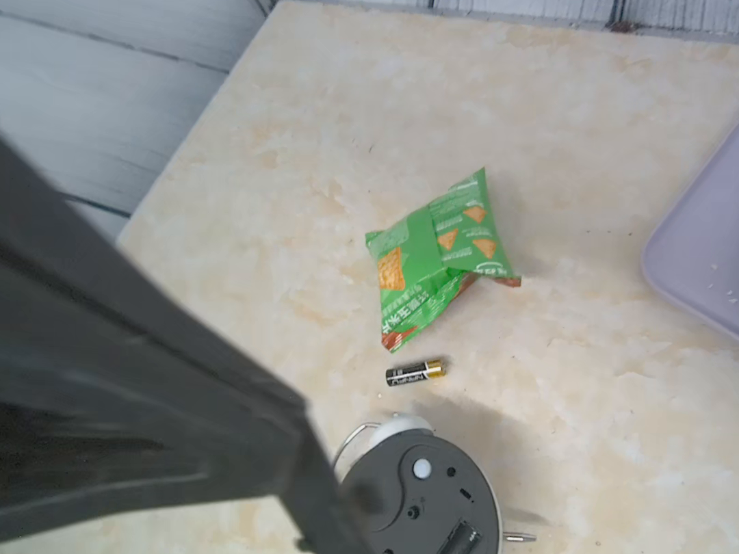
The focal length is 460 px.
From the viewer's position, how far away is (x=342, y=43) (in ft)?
2.040

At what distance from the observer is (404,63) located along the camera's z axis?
554 millimetres

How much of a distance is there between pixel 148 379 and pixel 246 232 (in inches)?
18.84

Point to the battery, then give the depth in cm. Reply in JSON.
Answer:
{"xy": [417, 373], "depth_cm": 36.8}

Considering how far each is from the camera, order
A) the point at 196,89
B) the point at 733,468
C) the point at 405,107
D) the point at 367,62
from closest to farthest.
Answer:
1. the point at 733,468
2. the point at 405,107
3. the point at 367,62
4. the point at 196,89

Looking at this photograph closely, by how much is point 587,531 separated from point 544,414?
7.9cm

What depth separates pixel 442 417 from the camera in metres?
0.347

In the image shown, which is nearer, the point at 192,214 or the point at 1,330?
the point at 1,330

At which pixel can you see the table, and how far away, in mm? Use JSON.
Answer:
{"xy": [629, 492], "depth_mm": 262}

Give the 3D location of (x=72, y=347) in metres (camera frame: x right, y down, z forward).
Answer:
(-0.040, 0.010, 0.073)

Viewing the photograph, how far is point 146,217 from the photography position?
634mm

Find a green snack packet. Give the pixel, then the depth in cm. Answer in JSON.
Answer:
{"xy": [438, 247], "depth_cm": 35.0}

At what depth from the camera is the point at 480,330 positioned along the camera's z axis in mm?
365

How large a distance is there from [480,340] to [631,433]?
13.1 cm

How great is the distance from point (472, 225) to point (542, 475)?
0.180 meters

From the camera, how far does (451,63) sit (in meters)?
0.521

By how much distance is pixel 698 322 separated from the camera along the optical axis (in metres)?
0.288

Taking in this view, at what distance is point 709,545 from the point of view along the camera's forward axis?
229 mm

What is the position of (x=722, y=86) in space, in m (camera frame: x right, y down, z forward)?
(0.299, -0.152, 0.361)

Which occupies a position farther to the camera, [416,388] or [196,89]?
[196,89]

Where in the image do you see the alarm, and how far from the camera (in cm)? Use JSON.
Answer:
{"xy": [417, 532], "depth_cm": 27.0}
